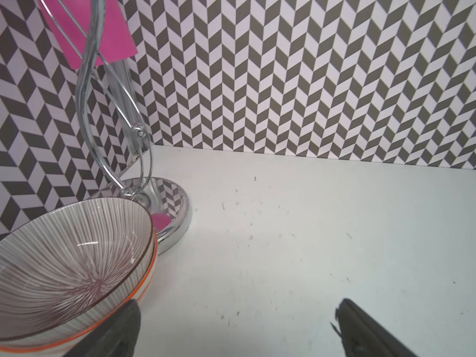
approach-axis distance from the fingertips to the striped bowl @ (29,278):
8.4 cm
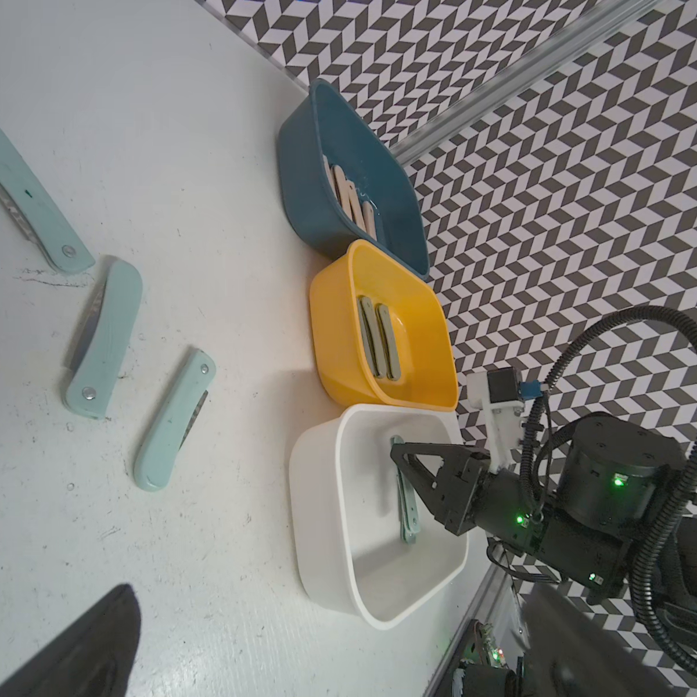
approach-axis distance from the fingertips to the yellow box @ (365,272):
41.5 cm
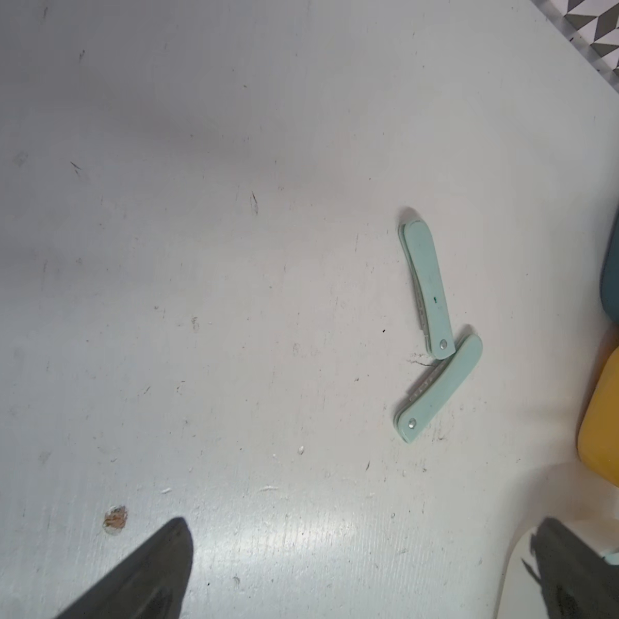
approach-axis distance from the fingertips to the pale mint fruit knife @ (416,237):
18.3 cm
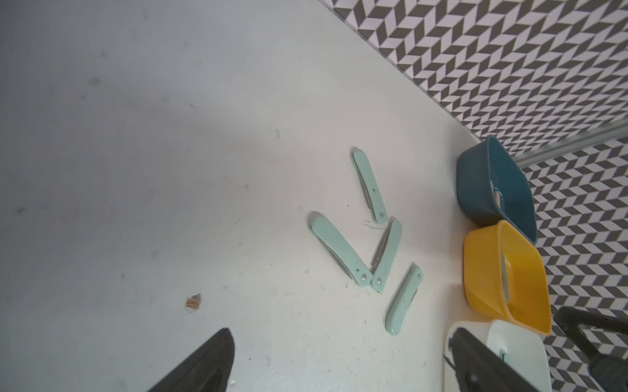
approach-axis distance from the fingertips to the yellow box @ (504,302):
18.5 cm
